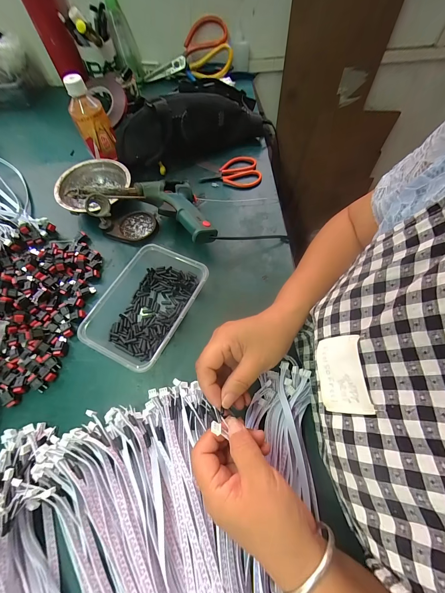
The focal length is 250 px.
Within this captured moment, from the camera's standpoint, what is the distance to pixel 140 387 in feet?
1.047

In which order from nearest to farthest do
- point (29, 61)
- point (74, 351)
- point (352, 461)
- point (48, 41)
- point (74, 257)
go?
point (352, 461), point (74, 351), point (74, 257), point (48, 41), point (29, 61)

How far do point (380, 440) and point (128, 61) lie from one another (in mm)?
822

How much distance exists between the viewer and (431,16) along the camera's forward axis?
51.6cm

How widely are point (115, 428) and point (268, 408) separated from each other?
17.2cm

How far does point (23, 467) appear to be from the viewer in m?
0.265

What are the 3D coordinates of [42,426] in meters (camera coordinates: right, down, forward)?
(-0.210, 0.152, 0.294)

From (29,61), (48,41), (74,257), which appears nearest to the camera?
(74,257)

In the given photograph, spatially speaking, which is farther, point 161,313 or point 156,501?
point 161,313

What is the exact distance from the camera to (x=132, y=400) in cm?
31.4

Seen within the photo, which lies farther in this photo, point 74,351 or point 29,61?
point 29,61

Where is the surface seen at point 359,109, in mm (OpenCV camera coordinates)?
(344, -469, 632)

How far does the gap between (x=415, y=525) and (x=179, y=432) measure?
0.217 metres

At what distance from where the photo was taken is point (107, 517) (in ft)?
0.805

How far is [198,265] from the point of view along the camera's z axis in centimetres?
35.6

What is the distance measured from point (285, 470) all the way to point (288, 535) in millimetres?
85

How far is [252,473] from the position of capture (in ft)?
0.637

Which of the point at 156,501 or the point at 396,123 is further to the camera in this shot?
the point at 396,123

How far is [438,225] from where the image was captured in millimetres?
179

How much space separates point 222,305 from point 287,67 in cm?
50.7

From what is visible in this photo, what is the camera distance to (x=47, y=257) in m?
0.394

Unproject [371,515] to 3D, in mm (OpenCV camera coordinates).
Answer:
(96, 142, 163)

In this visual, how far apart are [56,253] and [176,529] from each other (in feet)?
1.323
